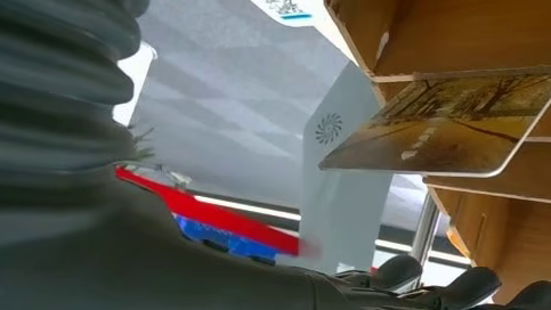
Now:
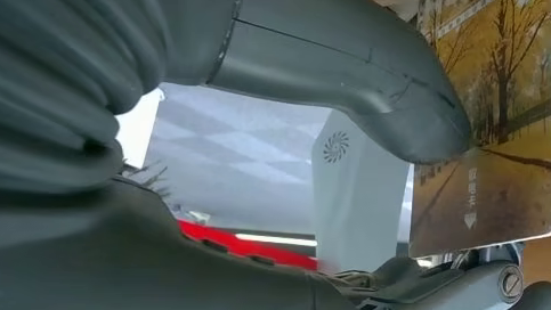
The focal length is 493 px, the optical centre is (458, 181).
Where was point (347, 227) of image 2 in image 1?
[334, 209]
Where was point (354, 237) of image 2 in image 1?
[340, 220]
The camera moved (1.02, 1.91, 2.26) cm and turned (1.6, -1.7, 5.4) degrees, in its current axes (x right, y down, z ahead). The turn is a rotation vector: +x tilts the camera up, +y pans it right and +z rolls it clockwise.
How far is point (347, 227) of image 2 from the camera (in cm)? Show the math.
In image 1: (334, 209)
Lens distortion: small
Corrected for the turn = (334, 209) rotated by (-1.6, 1.7, -5.4) degrees = (353, 233)
Parallax in x = 353 - 347 = 6 px, too small to triangulate
Depth by eye ≈ 120.5 cm
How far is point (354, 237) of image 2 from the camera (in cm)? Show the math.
In image 1: (340, 220)
Lens distortion: small
Corrected for the turn = (340, 220) rotated by (-1.6, 1.7, -5.4) degrees = (360, 244)
Parallax in y = 244 - 237 = 7 px, too small to triangulate
Depth by eye ≈ 122.4 cm
